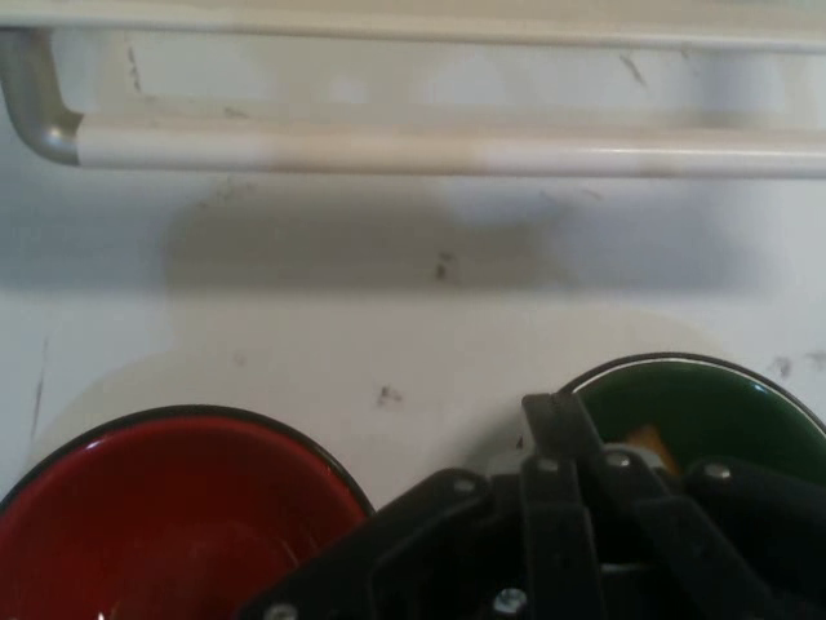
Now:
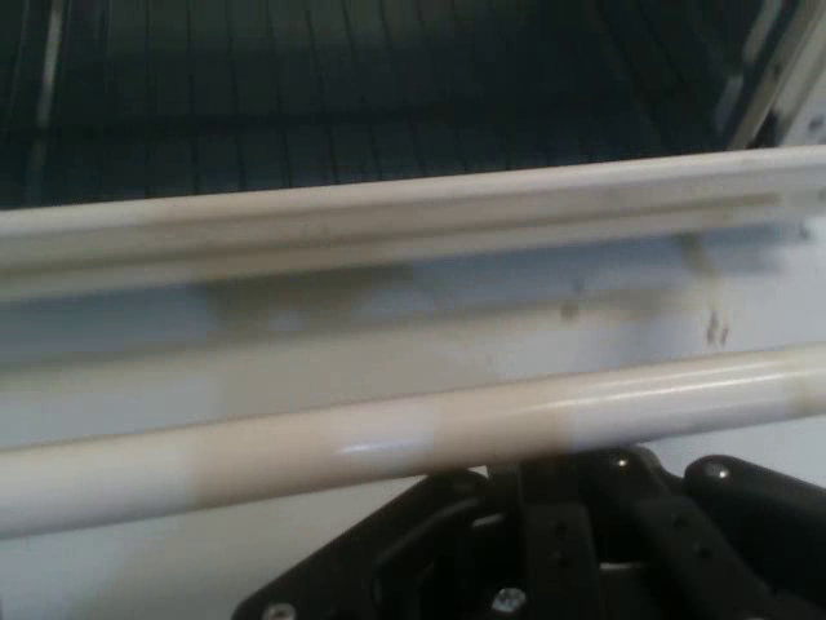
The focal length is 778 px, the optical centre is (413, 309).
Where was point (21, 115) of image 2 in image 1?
out of view
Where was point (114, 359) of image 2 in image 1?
out of view
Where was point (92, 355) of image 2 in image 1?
out of view
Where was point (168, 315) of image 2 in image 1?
out of view
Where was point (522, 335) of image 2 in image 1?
out of view
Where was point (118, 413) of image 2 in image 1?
out of view
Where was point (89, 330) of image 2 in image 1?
out of view
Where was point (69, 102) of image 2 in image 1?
out of view
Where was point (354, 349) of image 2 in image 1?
out of view
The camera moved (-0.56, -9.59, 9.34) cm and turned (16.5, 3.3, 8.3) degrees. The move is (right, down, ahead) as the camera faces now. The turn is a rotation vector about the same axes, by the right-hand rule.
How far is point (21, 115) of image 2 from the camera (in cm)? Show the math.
Same point in image 1: out of view, so can't triangulate
Depth ≈ 48.1 cm
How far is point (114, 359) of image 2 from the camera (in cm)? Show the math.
Same point in image 1: out of view, so can't triangulate
Depth ≈ 39.0 cm
